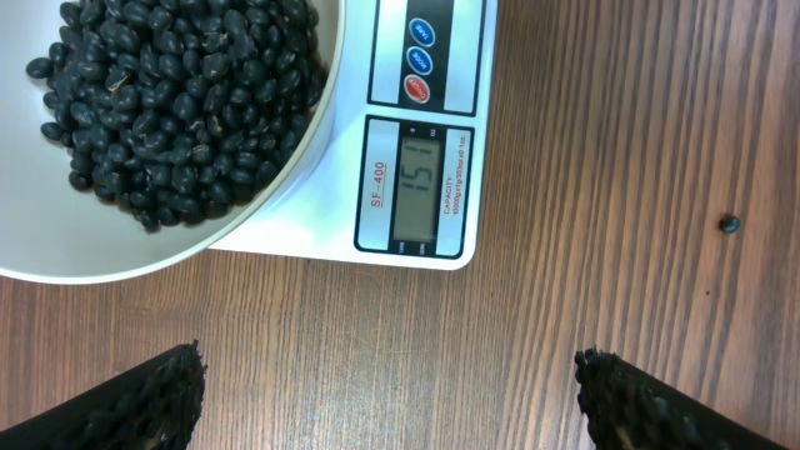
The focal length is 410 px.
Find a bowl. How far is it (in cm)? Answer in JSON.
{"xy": [73, 243], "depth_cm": 14.9}
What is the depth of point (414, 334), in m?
0.222
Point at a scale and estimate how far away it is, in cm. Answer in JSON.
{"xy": [381, 210], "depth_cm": 20.3}
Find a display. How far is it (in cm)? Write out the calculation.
Location: (415, 205)
Edge pixels: (414, 240), (422, 139)
Size in pixels = √((422 - 414)² + (240 - 139)²) = 101 px
Real size ≈ 5.1 cm
Distance from the camera = focal length · real size / size in pixels = 410 · 5.1 / 101 = 20.7 cm
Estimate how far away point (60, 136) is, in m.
0.179
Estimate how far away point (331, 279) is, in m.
0.222
